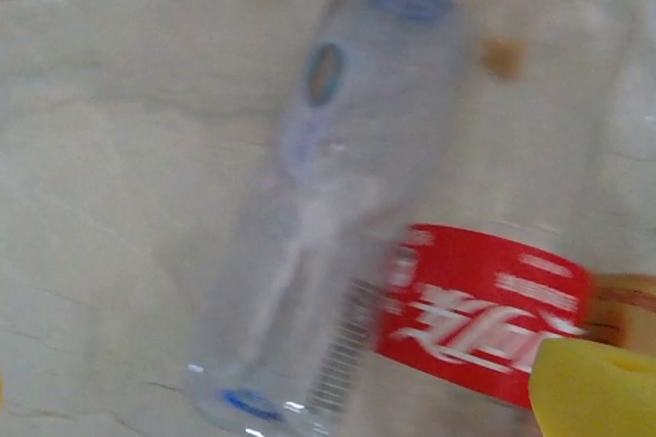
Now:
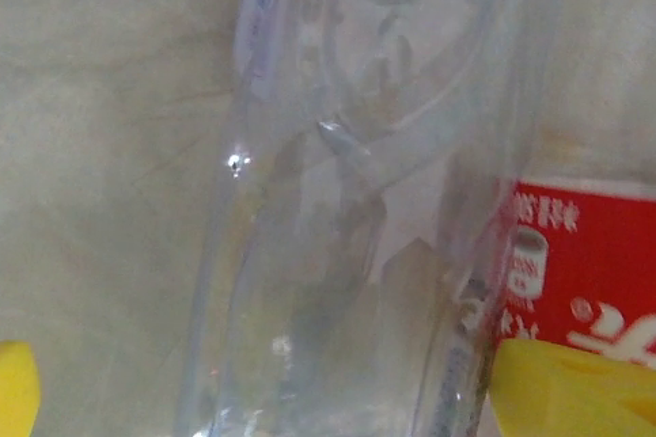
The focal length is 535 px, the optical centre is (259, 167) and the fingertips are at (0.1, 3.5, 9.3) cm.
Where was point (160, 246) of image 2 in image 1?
[203, 220]
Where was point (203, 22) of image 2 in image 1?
[260, 103]
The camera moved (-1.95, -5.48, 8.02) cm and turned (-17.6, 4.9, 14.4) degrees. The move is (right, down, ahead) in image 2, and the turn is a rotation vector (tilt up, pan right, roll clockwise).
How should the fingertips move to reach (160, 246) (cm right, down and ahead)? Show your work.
In image 1: (203, 220)
Lens distortion: small
Without the rotation = (203, 220) rotated by (17.6, -4.9, -14.4) degrees = (150, 74)
Parallax in y = 74 − 246 = -172 px
Pixels from centre = 74 − 167 = -93 px
Depth = (focal length × move down − pixels from centre × move ahead) / parallax = (535 × (-5.48) − (-93) × 8.02) / (-172) = (-2931.8 − (-745.86)) / (-172) = -2185.94 / (-172) = 12.7 cm
Right of the camera = (x − centre x) × depth / focal length = (160 − 259) × 12.7 / 535 = -2.4 cm
Down from the camera = (y − centre y) × depth / focal length = (246 − 167) × 12.7 / 535 = 1.9 cm
Offset = (right, down, depth) − fingertips = (-2.4, 1.9, 12.7) − (0.1, 3.5, 9.3) = (-2.5, -1.6, 3.4) cm
Between the fingers? no
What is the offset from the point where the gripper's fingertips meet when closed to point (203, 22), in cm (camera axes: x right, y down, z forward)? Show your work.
In image 1: (260, 103)
Lens distortion: small
Without the rotation = (260, 103) rotated by (17.6, -4.9, -14.4) degrees = (173, -67)
Parallax in y = -67 − 22 = -89 px
Pixels from centre = -67 − 167 = -234 px
Depth = (focal length × move down − pixels from centre × move ahead) / parallax = (535 × (-5.48) − (-234) × 8.02) / (-89) = (-2931.8 − (-1876.68)) / (-89) = -1055.12 / (-89) = 11.9 cm
Right of the camera = (x − centre x) × depth / focal length = (203 − 259) × 11.9 / 535 = -1.2 cm
Down from the camera = (y − centre y) × depth / focal length = (22 − 167) × 11.9 / 535 = -3.2 cm
Offset = (right, down, depth) − fingertips = (-1.2, -3.2, 11.9) − (0.1, 3.5, 9.3) = (-1.3, -6.7, 2.6) cm
Between the fingers? no
